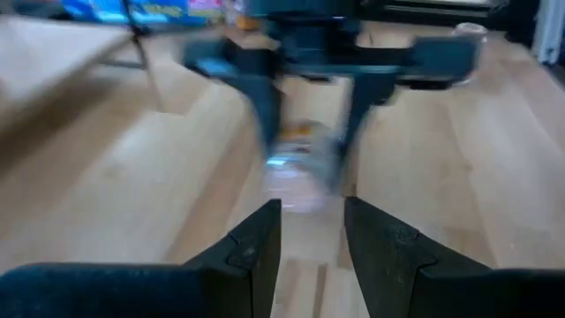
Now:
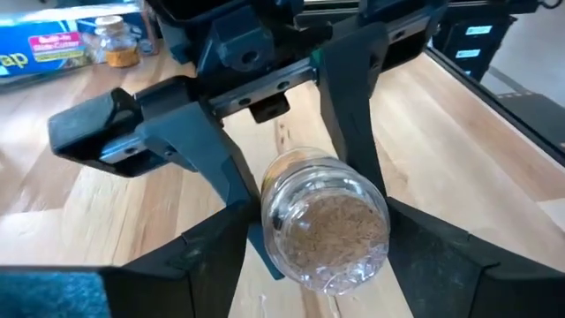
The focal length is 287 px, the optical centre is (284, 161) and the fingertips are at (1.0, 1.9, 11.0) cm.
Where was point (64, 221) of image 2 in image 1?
[189, 117]
